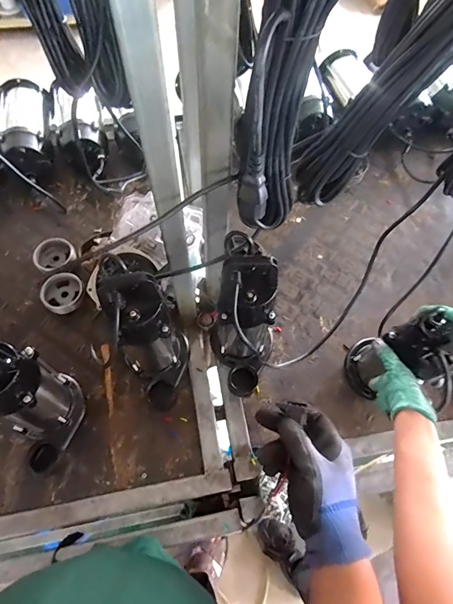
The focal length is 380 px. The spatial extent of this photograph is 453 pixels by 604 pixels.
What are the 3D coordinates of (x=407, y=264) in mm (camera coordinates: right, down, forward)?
(435, -91, 915)

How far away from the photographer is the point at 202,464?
0.694 metres

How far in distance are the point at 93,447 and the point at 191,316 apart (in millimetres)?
315

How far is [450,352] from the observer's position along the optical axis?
20.71 inches

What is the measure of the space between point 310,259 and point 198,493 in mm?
560

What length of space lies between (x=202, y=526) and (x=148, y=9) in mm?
705

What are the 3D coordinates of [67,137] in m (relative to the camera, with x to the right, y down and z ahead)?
(-0.387, -0.399, 0.925)

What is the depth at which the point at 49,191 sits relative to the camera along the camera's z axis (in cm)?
98.2

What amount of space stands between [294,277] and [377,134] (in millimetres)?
484

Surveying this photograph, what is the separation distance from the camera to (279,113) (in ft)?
1.207

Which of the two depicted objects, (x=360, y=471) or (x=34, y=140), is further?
(x=34, y=140)

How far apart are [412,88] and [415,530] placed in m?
0.461

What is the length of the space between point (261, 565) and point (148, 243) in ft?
3.776

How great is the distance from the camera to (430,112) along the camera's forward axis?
1.063m

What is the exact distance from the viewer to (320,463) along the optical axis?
40.0cm

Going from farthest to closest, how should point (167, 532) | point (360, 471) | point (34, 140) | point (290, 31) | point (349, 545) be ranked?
point (34, 140) > point (360, 471) > point (167, 532) > point (349, 545) > point (290, 31)

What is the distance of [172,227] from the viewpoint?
21.62 inches

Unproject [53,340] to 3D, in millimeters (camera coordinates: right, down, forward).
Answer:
(-366, 81, 805)

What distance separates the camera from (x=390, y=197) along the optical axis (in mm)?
1014

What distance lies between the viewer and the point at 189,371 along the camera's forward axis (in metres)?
0.767

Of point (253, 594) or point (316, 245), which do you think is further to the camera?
point (253, 594)

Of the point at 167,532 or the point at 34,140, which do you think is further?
the point at 34,140

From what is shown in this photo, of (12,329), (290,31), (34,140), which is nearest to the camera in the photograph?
(290,31)
